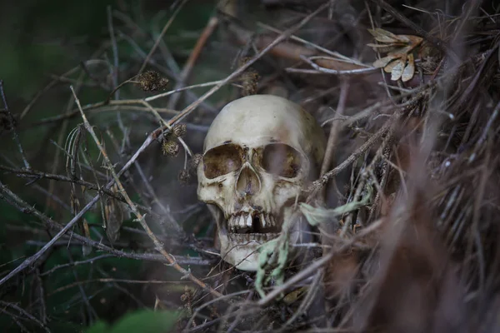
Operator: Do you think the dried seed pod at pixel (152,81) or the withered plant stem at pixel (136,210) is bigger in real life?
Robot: The withered plant stem
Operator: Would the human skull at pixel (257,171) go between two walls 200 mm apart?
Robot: Yes
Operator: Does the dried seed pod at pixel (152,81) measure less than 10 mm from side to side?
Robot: No
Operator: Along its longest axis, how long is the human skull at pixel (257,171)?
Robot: 210 mm
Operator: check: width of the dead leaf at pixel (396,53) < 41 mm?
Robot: No
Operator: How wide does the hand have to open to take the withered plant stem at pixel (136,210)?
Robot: 5 mm
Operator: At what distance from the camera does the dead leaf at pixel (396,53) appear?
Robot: 879 mm
